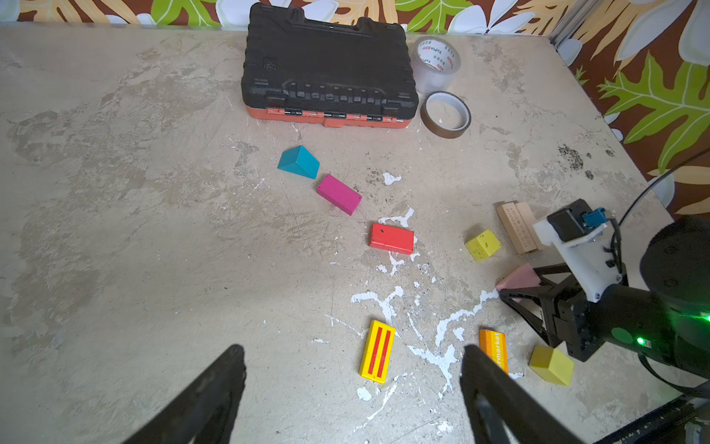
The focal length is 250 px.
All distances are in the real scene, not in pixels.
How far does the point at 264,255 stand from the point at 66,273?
20.7cm

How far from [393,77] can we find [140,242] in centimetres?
40.9

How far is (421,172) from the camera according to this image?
0.411m

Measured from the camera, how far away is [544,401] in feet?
1.031

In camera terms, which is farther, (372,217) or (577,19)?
(577,19)

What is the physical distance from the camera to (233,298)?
0.966 feet

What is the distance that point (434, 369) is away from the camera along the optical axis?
1.001ft

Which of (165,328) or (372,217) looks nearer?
(165,328)

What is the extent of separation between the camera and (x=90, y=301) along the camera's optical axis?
0.883ft

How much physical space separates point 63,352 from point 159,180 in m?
0.194

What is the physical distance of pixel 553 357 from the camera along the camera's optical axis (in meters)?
0.306

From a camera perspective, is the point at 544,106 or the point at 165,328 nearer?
the point at 165,328

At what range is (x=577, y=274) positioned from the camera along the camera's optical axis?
0.261 m

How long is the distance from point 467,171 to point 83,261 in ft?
1.766

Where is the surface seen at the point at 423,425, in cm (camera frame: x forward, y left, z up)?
(28.2, -7.9, -21.8)

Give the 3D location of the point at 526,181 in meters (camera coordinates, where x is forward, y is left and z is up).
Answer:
(0.444, -0.307, 0.062)

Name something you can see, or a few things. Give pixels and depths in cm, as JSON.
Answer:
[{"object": "bench", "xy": [154, 230], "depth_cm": 30.6}]

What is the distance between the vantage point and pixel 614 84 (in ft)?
1.941
